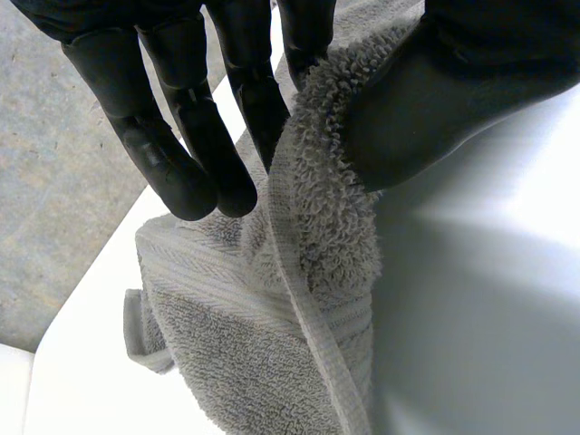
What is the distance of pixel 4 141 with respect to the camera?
530mm

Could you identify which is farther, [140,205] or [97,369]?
[140,205]

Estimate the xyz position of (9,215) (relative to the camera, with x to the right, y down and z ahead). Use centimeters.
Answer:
(-43.8, -0.8, 54.9)

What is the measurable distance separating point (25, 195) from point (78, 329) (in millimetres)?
240

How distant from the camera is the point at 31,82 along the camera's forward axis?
535mm

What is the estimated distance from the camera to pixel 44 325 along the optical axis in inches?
23.64

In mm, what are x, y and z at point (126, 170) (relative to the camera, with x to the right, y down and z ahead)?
(-291, -88, 627)

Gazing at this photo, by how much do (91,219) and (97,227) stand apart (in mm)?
16

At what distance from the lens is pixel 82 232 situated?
0.608 m

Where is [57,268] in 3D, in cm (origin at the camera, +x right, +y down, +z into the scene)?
(-39.5, 8.2, 59.8)

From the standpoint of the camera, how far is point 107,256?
577 millimetres

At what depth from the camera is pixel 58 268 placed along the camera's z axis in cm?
59.8

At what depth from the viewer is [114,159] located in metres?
0.613

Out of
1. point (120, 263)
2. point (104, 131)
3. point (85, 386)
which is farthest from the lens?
point (104, 131)

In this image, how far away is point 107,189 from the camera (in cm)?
61.6

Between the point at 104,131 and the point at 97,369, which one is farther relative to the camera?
the point at 104,131

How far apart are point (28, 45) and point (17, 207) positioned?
0.244 metres

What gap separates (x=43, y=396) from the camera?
0.444 metres

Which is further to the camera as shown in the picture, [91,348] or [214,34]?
[214,34]

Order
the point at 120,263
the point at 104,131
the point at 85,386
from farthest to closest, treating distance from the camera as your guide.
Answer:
the point at 104,131
the point at 120,263
the point at 85,386

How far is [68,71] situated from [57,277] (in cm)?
34.0

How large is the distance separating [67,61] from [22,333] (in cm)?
45.2

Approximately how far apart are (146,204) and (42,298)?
0.243m
